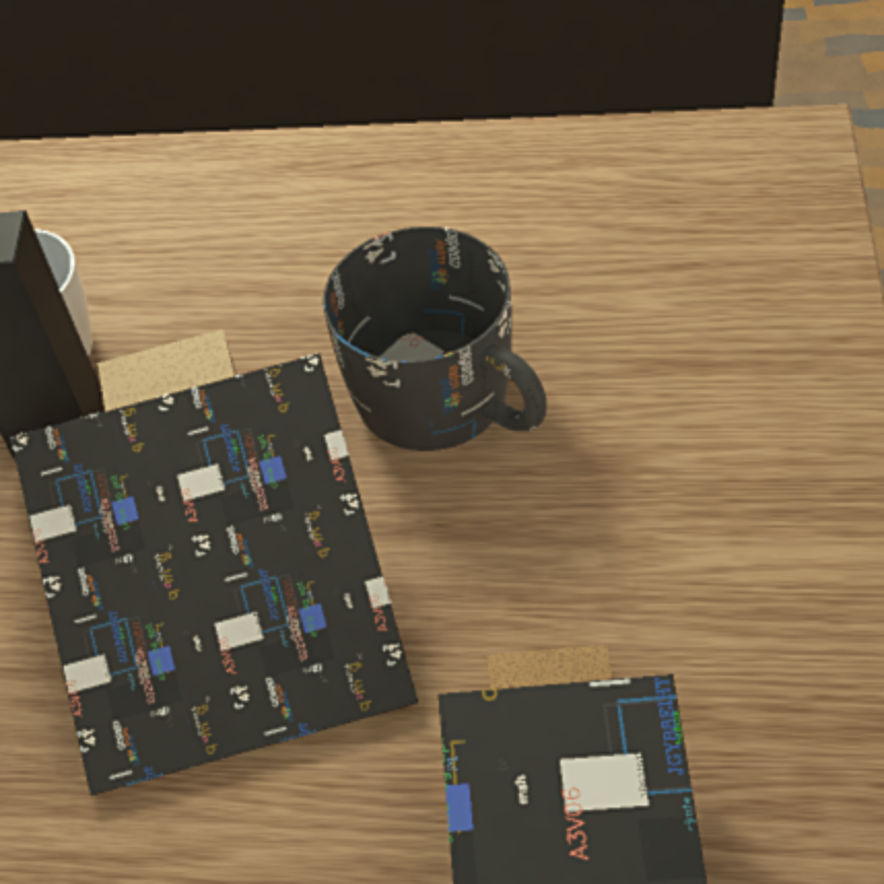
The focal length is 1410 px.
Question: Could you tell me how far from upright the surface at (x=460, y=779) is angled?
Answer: 78°

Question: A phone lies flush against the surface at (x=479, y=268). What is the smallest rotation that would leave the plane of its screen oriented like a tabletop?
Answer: 88°

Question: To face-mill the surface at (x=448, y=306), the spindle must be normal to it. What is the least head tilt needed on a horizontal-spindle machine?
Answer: 7°

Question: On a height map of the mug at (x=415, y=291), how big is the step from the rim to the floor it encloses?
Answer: 2.6 inches

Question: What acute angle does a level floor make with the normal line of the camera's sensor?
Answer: 52°

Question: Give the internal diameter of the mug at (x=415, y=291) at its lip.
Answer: 3.2 inches

